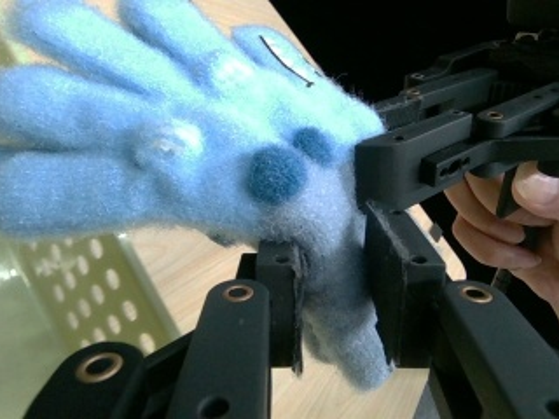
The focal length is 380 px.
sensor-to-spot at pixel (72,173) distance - 9 centimetres.
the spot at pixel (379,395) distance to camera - 32 centimetres.
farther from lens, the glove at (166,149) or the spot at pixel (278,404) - The spot at pixel (278,404).
